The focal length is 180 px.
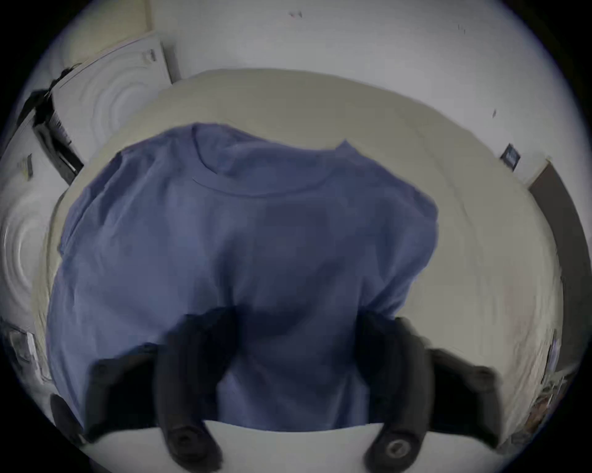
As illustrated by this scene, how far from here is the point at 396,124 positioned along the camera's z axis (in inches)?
10.89
